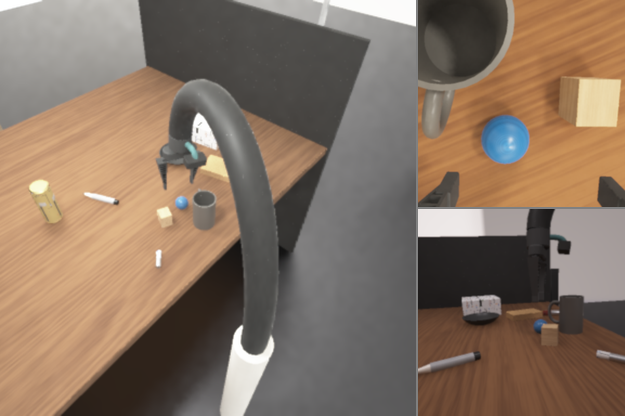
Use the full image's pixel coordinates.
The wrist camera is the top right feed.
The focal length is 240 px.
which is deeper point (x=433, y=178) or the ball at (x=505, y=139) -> point (x=433, y=178)
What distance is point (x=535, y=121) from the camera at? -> 22.6 cm
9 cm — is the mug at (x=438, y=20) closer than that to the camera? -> no
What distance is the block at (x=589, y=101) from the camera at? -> 18.5 cm
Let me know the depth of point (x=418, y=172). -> 21.6 cm
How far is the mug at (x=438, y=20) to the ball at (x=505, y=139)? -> 11.4 cm
